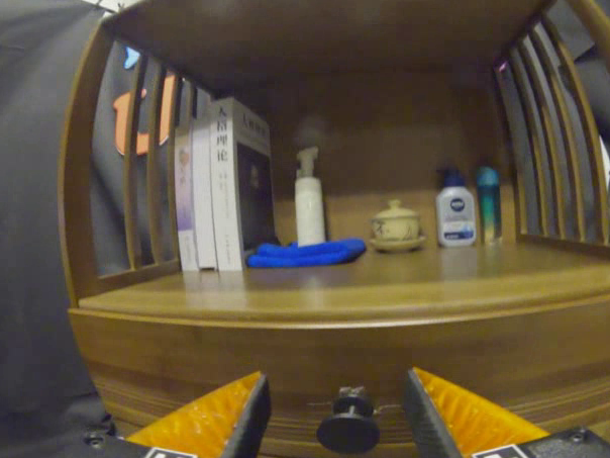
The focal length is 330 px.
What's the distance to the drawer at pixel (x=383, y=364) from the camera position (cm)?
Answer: around 18.7 cm
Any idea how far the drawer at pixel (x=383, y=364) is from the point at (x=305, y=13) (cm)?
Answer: around 47.0 cm
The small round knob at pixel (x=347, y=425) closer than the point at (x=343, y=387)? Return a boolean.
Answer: true
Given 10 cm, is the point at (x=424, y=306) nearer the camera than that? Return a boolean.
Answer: false
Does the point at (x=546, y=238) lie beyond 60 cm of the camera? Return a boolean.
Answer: false
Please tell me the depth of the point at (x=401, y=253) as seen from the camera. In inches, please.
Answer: around 18.9 in
